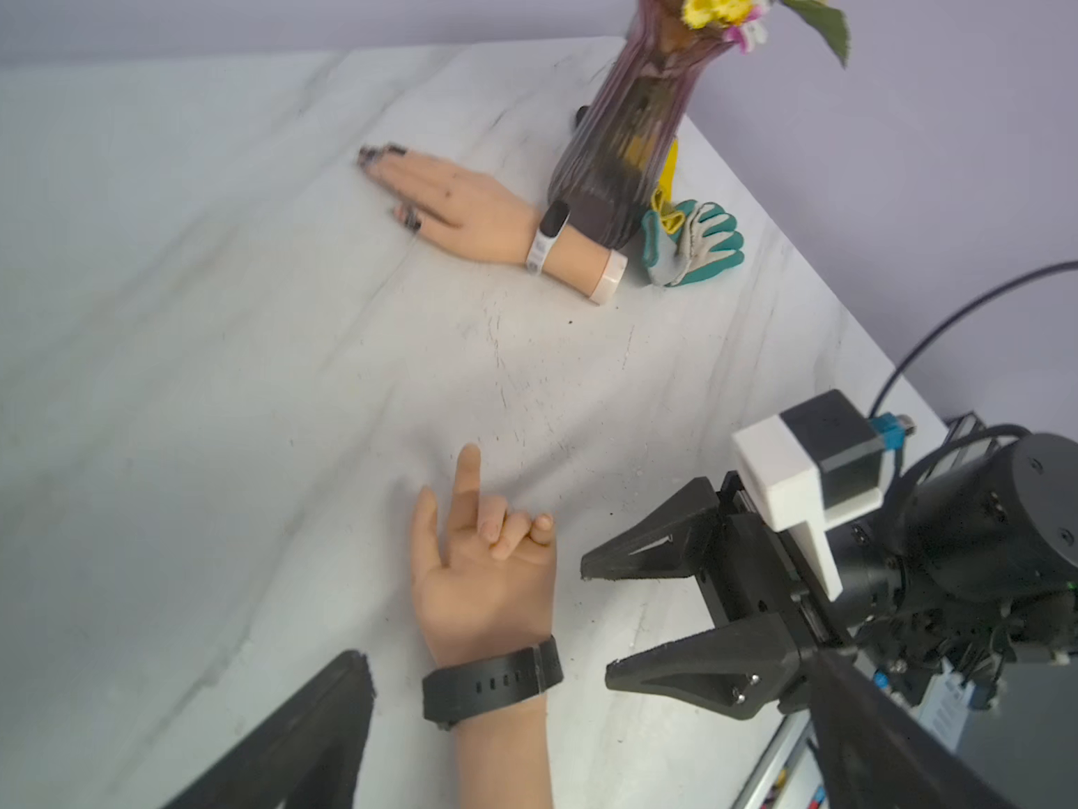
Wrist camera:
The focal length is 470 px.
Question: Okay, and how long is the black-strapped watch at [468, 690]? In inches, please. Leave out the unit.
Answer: 2.7

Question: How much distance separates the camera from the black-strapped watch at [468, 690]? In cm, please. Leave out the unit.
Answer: 22.8

